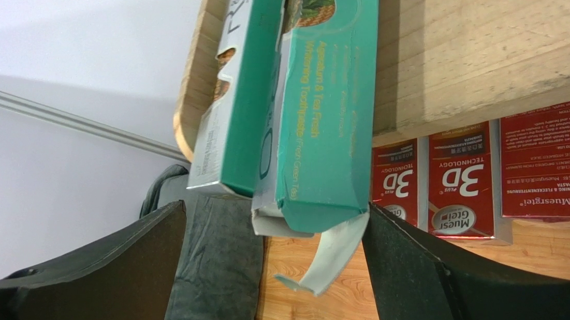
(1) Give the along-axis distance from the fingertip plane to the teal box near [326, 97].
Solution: Approx. 3.0 cm.
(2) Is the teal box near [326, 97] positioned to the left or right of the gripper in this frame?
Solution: Right.
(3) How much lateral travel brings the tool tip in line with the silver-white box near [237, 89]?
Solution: 2.1 cm left.
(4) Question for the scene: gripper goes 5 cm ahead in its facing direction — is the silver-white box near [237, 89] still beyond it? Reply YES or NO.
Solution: YES.
